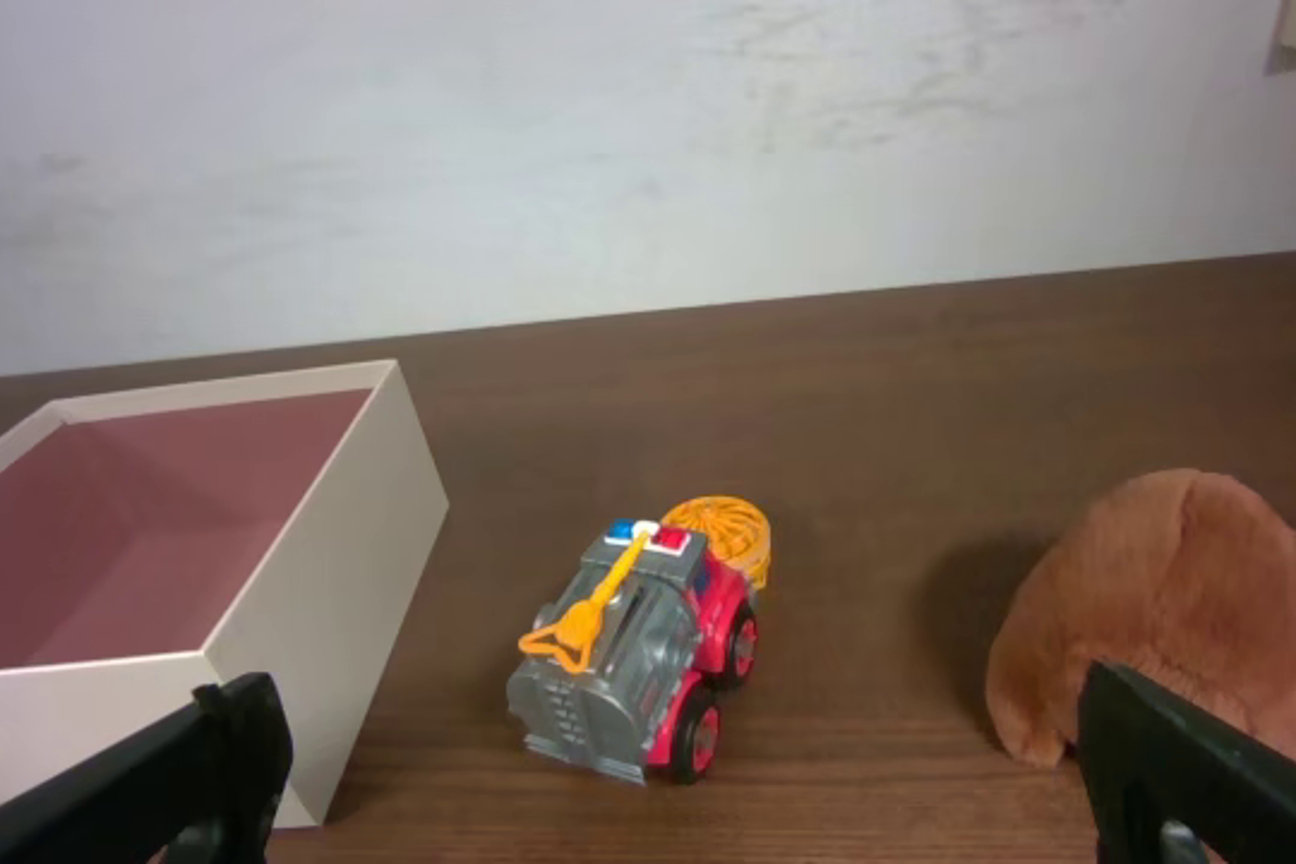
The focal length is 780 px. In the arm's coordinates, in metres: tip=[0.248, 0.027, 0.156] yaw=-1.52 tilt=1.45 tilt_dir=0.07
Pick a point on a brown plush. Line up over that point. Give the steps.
Brown plush: pixel (1172, 589)
Going straight down, the gripper lands: below the image
Error right in the image ≈ 0.133 m
Error up in the image ≈ 0.102 m
Image right, in the arm's axes = (cos(yaw), sin(yaw)) = (cos(-1.52), sin(-1.52)) = (0.051, -0.999)
Image up, in the arm's axes = (-sin(yaw), cos(yaw)) = (0.999, 0.051)
Move = error right * image right + error up * image up = 0.133 * (0.051, -0.999) + 0.102 * (0.999, 0.051) = (0.109, -0.128) m
New position = tip + move = (0.248, 0.027) + (0.109, -0.128) = (0.357, -0.101) m
Distance to move = sqrt(0.109^2 + (-0.128)^2) = 0.168 m
Lined up already (within 0.02 m)? 0.168 >= 0.02, so no
